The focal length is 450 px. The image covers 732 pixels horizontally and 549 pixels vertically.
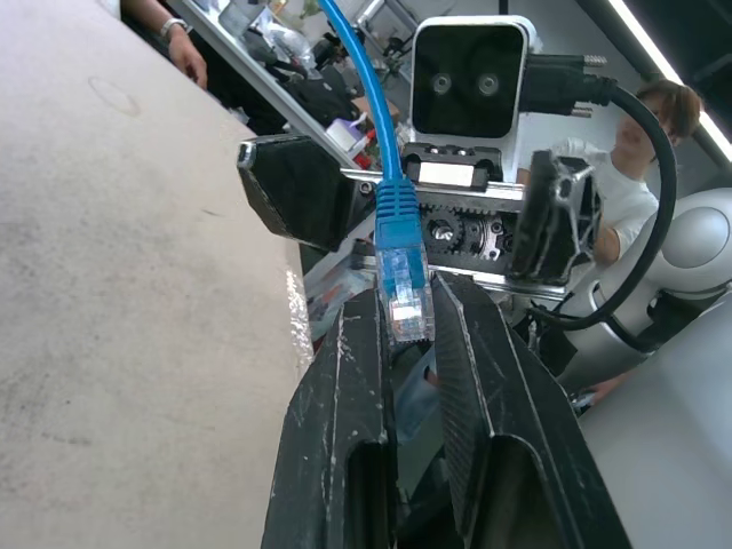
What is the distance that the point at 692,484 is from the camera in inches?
9.20

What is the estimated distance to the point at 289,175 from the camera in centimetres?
15.1

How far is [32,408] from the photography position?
0.184 m

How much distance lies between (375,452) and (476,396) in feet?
0.055

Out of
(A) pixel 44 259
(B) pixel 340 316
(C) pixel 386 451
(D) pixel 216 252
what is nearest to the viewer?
(C) pixel 386 451

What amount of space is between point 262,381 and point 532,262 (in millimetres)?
223

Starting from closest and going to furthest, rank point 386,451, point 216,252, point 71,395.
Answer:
point 386,451 → point 71,395 → point 216,252

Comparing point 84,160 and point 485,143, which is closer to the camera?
point 485,143

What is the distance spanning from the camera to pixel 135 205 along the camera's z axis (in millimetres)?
335

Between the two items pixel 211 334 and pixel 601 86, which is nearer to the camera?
pixel 601 86

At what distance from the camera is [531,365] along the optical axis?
0.070 metres

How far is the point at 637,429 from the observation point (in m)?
0.264

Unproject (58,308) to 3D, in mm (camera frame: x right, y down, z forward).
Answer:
(-156, 16, 225)

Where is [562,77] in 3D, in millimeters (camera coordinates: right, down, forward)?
(74, -75, 169)

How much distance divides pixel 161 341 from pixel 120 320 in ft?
0.083

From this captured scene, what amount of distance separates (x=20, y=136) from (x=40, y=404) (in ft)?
0.639

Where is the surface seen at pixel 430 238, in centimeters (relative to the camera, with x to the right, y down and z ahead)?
(2.2, -1.3, 15.9)

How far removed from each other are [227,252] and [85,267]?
140 millimetres

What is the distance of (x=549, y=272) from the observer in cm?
13.7

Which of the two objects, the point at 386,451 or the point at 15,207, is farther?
the point at 15,207

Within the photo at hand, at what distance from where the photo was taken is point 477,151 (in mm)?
168

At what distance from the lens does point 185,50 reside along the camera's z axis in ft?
2.984

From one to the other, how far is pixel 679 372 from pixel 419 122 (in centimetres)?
21.8
